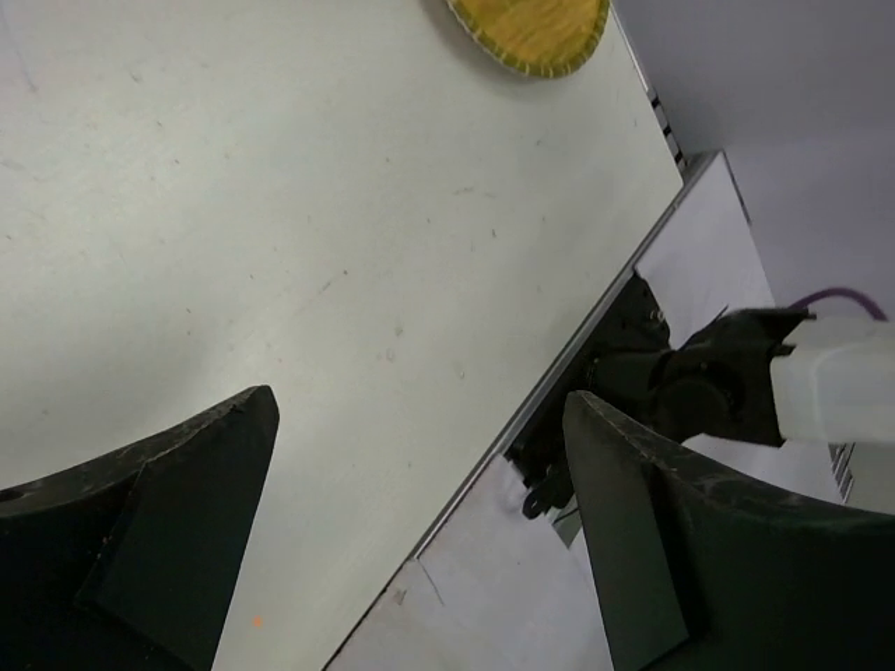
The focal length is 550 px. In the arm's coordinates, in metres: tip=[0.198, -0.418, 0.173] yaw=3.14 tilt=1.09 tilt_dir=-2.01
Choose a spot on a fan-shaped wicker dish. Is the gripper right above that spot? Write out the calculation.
Fan-shaped wicker dish: pixel (541, 38)
Where the gripper would land: (234, 386)
Error right in the picture ≈ 0.195 m
Error up in the picture ≈ 0.237 m
Picture right, in the arm's axes = (cos(yaw), sin(yaw)) = (cos(3.14), sin(3.14)) = (-1.000, 0.002)
Picture up, in the arm's axes = (-sin(yaw), cos(yaw)) = (-0.002, -1.000)
Move = error right · picture right + error up · picture up = 0.195 · (-1.000, 0.002) + 0.237 · (-0.002, -1.000) = (-0.195, -0.237) m
New position = tip + move = (0.198, -0.418) + (-0.195, -0.237) = (0.003, -0.655) m
Distance to move = √((-0.195)² + (-0.237)²) = 0.307 m
Lined up (within 0.02 m)? 0.307 ≥ 0.02, so no
